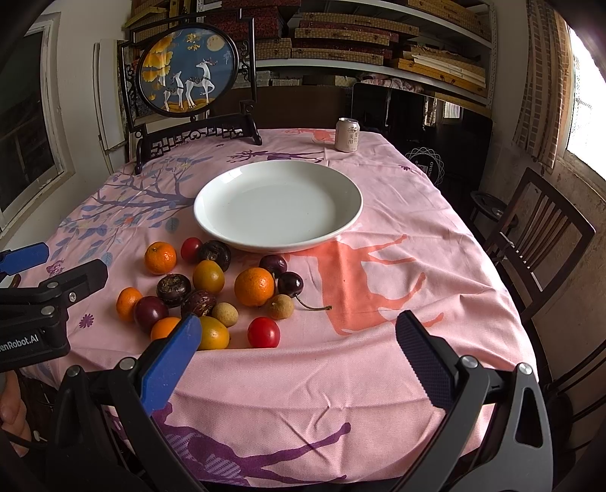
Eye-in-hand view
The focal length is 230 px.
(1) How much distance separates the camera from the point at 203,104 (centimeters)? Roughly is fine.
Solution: 56
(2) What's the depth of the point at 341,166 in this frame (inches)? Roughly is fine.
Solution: 20
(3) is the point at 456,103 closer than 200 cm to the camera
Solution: Yep
